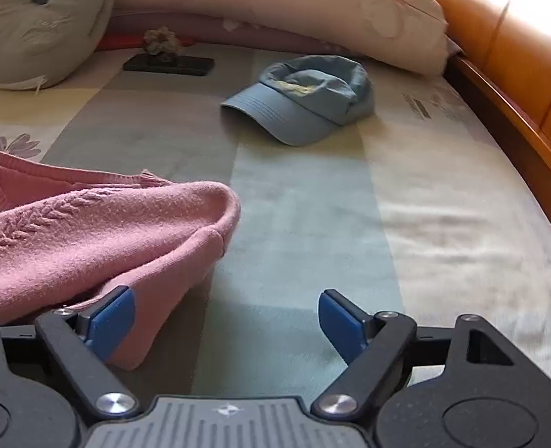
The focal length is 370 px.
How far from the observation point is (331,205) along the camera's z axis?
0.422 metres

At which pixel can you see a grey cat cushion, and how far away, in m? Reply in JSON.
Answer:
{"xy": [34, 22], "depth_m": 0.509}

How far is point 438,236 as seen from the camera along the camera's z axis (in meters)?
0.406

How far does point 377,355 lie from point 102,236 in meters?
0.198

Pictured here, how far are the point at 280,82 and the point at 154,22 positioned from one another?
1.188 feet

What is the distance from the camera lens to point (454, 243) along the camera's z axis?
0.402 m

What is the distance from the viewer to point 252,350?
28.1 centimetres

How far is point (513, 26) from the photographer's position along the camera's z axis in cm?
60.2

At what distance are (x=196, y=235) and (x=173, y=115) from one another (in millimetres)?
324

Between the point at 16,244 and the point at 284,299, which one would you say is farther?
the point at 284,299

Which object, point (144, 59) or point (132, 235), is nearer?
point (132, 235)

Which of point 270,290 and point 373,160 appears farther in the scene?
point 373,160

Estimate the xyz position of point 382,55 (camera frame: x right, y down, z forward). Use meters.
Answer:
(0.239, -0.353, 0.728)

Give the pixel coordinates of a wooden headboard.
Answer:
(544, 11)

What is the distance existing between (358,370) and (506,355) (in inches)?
1.51

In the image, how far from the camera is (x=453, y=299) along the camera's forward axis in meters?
0.341

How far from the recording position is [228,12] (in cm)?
68.3

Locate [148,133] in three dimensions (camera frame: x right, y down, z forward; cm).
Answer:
(-16.6, -11.9, 46.8)

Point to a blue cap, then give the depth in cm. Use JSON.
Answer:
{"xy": [302, 97], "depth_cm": 51.6}

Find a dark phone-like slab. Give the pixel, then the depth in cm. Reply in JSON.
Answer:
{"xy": [170, 65], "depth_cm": 61.4}

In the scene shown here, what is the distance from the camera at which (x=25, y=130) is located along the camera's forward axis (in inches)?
17.43
